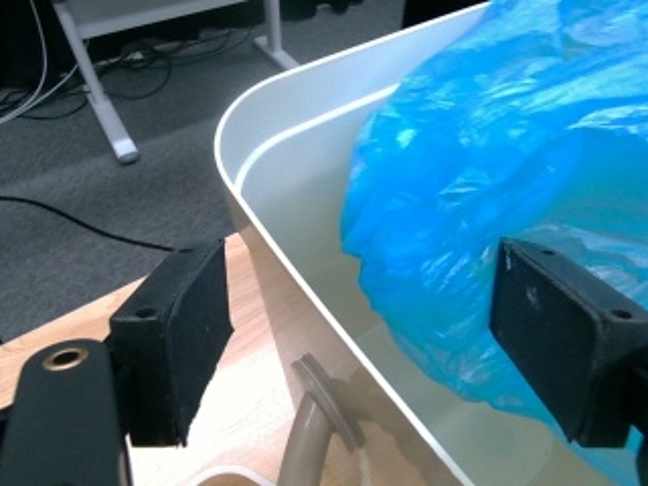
Depth estimate for the white bin at (294,217), please.
A) 26.7 cm B) 18.1 cm
B) 18.1 cm
What's the distance from my viewpoint to the white stand leg at (96,96)?
A) 82.6 cm B) 157.4 cm
B) 157.4 cm
Point (21,120) or the tabletop at (1,367), farther from camera?
A) the tabletop at (1,367) B) point (21,120)
B) point (21,120)
I'd like to know the distance between point (9,225) and the white bin at (294,217).
A) 207.8 cm B) 142.6 cm
B) 142.6 cm
From the camera, how far is point (9,225)?
A) 127.4 cm B) 87.2 cm
A) 127.4 cm
How far into the scene is point (11,325), counting from the camera?
A) 50.4 cm B) 107.8 cm
B) 107.8 cm
How far from the camera would you say point (124,241) is?
A) 85.6 cm B) 124.9 cm
B) 124.9 cm
